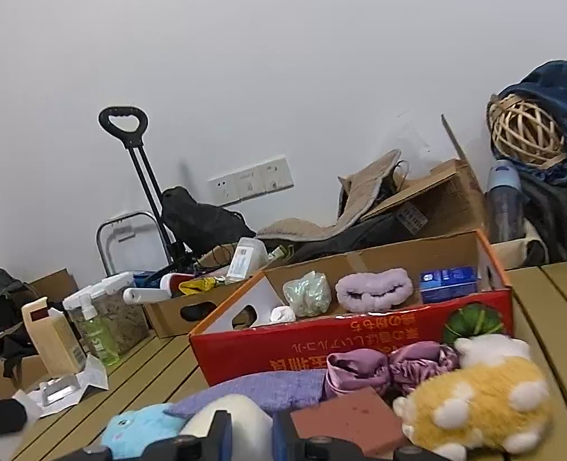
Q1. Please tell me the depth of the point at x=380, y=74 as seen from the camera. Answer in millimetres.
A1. 1078

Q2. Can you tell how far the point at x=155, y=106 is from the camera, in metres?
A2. 1.288

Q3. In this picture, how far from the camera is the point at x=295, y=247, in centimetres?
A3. 79.1

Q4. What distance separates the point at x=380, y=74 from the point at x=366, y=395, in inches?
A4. 38.8

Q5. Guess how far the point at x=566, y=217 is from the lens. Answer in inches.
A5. 20.0

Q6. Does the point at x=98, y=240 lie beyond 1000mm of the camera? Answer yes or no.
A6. Yes.

